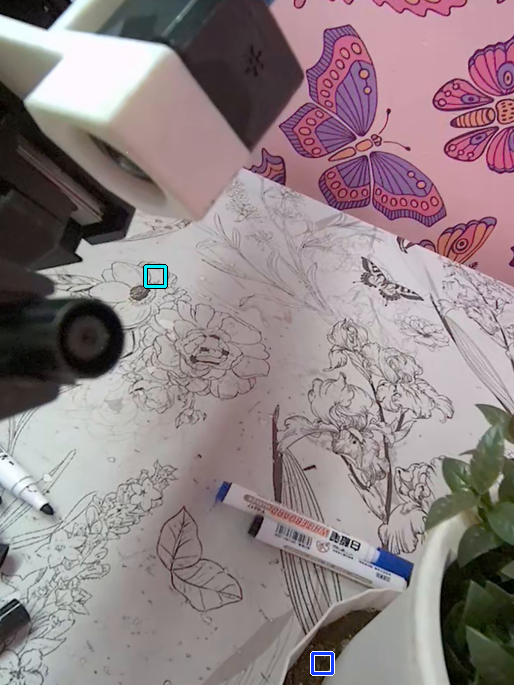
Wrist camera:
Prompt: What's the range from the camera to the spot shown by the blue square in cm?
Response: about 29.5 cm

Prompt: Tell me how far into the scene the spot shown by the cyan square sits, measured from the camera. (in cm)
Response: about 50.0 cm

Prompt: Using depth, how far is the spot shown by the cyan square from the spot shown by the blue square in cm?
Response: about 34.1 cm

